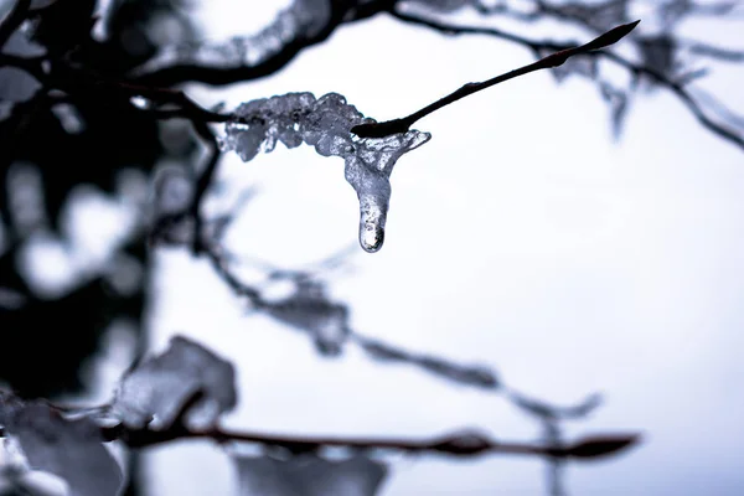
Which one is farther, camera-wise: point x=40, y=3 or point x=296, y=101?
point x=40, y=3

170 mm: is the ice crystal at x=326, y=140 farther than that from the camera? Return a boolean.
True

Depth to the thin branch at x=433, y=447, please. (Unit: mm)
228

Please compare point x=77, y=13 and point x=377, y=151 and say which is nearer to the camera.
point x=377, y=151

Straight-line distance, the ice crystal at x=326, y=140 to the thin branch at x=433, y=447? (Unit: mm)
83

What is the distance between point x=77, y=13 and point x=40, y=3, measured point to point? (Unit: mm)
20

